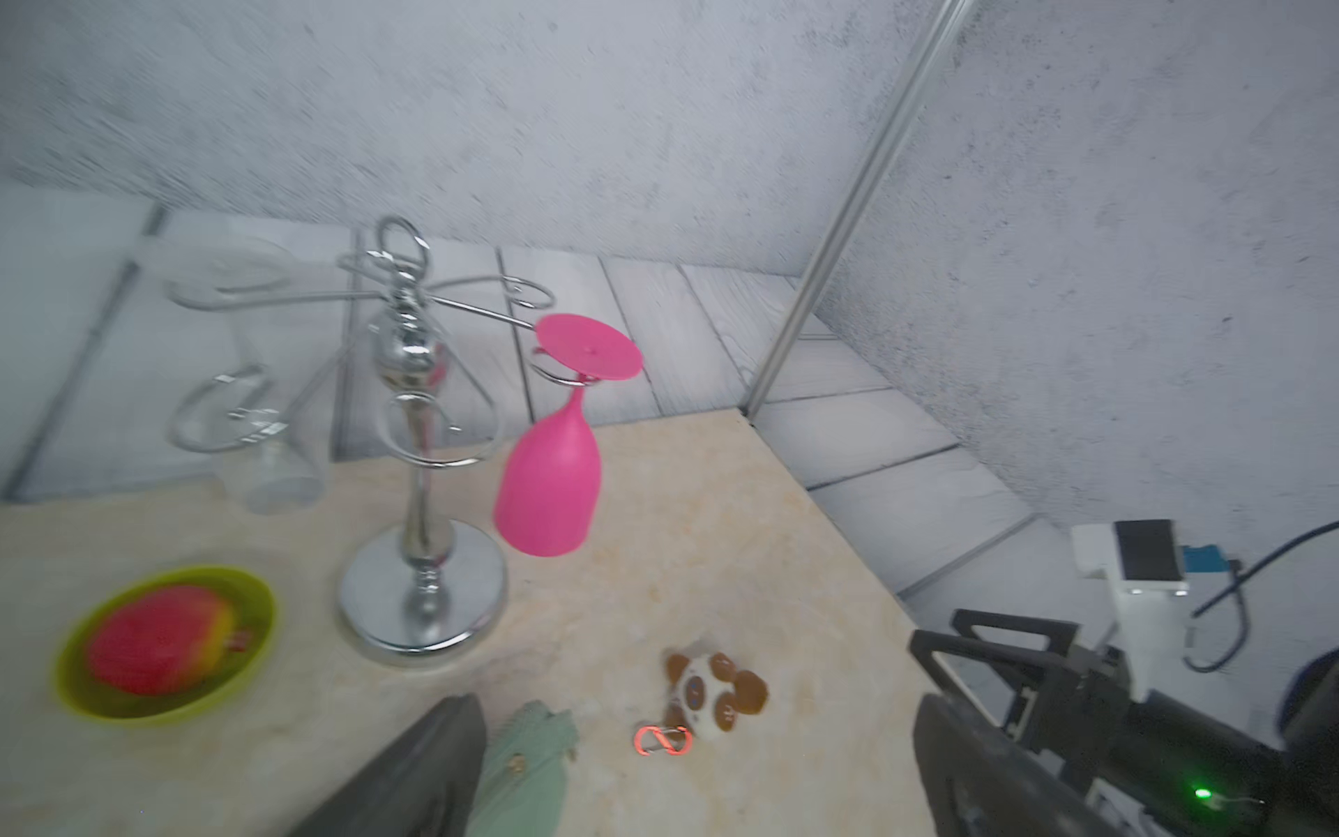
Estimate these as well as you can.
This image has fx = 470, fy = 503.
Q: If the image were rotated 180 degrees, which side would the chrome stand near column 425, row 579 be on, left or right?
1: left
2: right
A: 2
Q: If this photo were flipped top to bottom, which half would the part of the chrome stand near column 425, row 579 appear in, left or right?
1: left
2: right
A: 1
